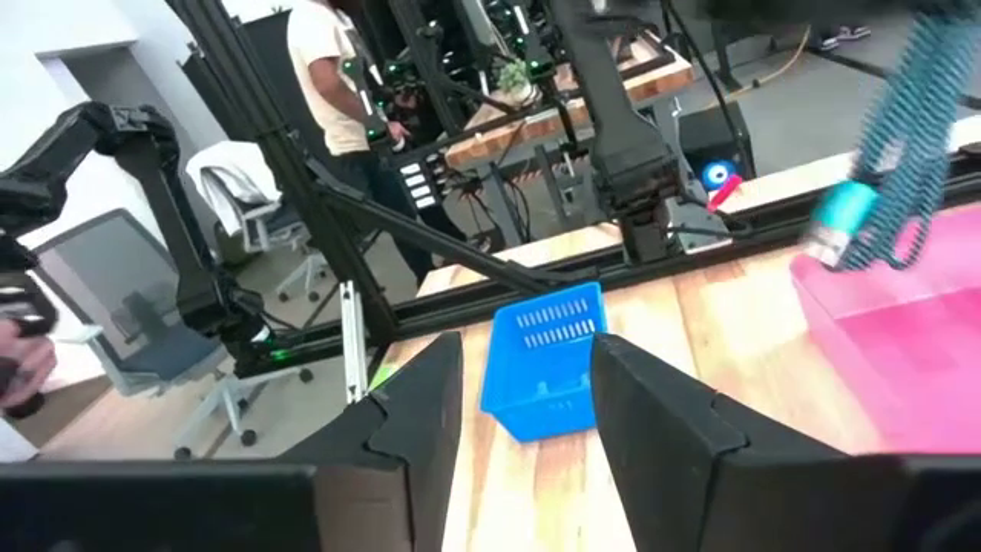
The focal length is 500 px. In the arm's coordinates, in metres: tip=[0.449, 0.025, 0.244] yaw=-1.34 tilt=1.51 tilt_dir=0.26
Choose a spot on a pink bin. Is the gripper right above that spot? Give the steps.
Pink bin: at (894, 321)
Where the gripper would land: below the image
Offset right in the image ~ 0.228 m
Offset up in the image ~ 0.248 m
Image right, in the arm's axes = (cos(yaw), sin(yaw)) = (cos(-1.34), sin(-1.34)) = (0.229, -0.973)
Image up, in the arm's axes = (-sin(yaw), cos(yaw)) = (0.973, 0.229)
Move = offset right * image right + offset up * image up = 0.228 * (0.229, -0.973) + 0.248 * (0.973, 0.229) = (0.294, -0.165) m
New position = tip + move = (0.449, 0.025) + (0.294, -0.165) = (0.743, -0.140) m
Distance to move = sqrt(0.294**2 + (-0.165)**2) = 0.337 m
Lined up (within 0.02 m)? 0.337 >= 0.02, so no
